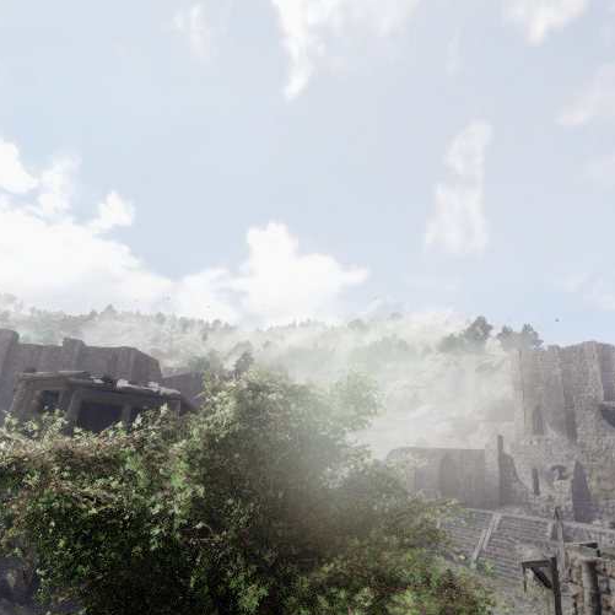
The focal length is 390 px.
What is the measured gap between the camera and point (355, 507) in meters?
6.03

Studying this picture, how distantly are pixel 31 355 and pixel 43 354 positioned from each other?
2.80ft

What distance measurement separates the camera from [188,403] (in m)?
22.6

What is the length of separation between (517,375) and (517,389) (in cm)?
207

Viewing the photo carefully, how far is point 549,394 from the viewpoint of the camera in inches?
1950

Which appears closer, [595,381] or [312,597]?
[312,597]

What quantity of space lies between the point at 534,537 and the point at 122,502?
3203cm

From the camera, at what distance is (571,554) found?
13039 millimetres

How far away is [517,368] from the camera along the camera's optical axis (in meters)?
53.3

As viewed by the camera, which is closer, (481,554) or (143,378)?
(481,554)

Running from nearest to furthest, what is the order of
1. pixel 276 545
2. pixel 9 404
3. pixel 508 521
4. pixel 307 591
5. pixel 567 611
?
pixel 307 591 → pixel 276 545 → pixel 567 611 → pixel 508 521 → pixel 9 404

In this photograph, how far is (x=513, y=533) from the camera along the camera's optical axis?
2709 cm

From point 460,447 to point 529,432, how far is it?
2401cm

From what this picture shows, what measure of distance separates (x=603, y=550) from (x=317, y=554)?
46.2ft

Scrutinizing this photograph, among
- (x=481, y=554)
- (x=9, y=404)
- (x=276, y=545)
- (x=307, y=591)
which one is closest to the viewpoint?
(x=307, y=591)

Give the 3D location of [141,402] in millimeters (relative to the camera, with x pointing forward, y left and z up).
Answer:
(19737, 8204, -4816)

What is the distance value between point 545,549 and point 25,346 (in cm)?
4161

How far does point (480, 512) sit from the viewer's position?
30109 mm

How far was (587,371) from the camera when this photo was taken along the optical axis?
47.2 meters

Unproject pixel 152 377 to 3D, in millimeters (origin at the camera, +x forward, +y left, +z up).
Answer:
(33946, 13128, -6169)

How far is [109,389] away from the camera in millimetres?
19307

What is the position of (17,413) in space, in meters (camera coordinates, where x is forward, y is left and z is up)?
(17.85, 12.80, -4.79)
